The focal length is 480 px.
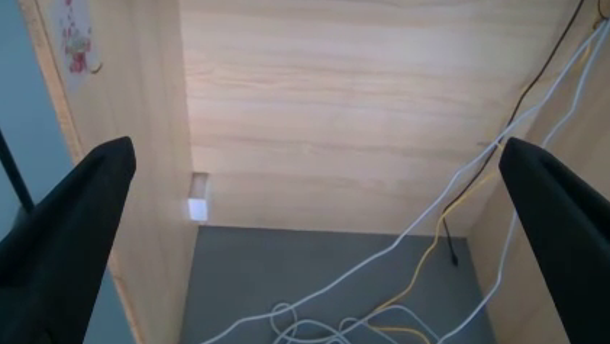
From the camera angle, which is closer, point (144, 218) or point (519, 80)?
point (144, 218)

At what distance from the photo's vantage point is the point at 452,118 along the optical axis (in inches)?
43.24

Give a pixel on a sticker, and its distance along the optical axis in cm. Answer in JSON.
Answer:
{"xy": [78, 19], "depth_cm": 40.7}

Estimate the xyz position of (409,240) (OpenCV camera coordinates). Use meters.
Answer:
(0.294, 0.192, 1.384)

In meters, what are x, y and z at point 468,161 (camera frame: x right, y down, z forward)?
(0.398, -0.025, 1.197)

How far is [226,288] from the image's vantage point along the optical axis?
4.063ft

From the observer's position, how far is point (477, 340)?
1229 millimetres

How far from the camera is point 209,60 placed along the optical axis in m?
0.97

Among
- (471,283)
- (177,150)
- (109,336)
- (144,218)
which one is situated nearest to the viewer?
(144,218)

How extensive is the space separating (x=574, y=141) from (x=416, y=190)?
0.40 meters

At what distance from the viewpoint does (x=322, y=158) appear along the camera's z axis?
1180mm

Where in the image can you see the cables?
(374, 322)

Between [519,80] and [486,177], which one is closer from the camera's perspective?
[519,80]

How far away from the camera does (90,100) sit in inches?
17.57

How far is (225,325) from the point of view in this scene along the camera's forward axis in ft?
3.87

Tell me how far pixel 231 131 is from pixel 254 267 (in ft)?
1.28

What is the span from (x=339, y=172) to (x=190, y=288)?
0.48 m

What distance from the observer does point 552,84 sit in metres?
1.01

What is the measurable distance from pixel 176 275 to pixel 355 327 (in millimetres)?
472
